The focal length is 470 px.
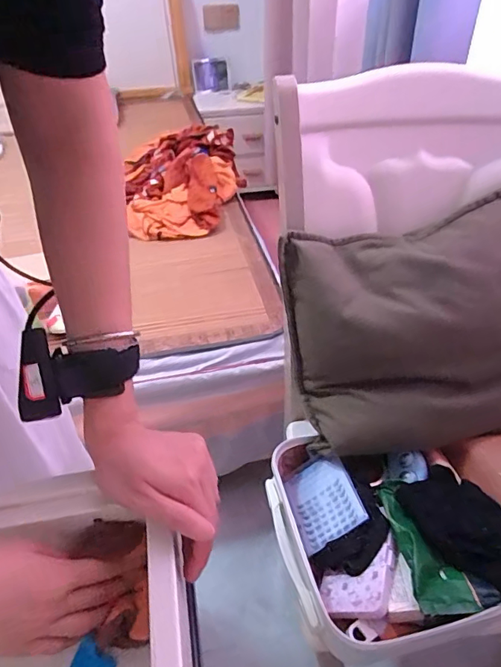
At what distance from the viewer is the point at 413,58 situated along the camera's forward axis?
41.57 inches

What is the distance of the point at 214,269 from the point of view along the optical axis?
1181 mm

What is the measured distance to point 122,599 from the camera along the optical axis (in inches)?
14.01

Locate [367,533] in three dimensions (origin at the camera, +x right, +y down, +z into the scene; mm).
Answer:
(146, 253, 548)

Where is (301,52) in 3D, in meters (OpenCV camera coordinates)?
(0.189, -0.999, 1.863)

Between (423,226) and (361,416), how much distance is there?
0.910 ft

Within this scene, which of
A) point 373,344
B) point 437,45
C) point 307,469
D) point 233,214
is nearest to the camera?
point 373,344

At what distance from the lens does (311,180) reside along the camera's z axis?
2.195ft

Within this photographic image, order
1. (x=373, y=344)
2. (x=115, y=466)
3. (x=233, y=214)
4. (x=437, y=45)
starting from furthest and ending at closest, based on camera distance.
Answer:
(x=233, y=214) → (x=437, y=45) → (x=373, y=344) → (x=115, y=466)

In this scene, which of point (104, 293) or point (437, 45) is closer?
point (104, 293)

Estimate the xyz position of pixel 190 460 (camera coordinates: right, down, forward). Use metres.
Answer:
(-0.046, 0.100, 0.350)

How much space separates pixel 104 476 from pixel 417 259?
49.5 centimetres

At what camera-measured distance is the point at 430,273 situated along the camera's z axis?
0.63 meters

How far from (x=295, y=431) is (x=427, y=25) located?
33.27 inches

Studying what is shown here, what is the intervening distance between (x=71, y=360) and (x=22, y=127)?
0.514ft

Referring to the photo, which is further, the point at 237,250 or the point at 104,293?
the point at 237,250

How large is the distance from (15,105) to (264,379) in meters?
0.74

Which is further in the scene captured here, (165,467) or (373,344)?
(373,344)

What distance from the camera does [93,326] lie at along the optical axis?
0.35 metres

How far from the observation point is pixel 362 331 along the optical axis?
24.01 inches

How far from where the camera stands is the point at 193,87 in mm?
2404

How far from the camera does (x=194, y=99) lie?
7.886 ft

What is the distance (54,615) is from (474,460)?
1.785 feet
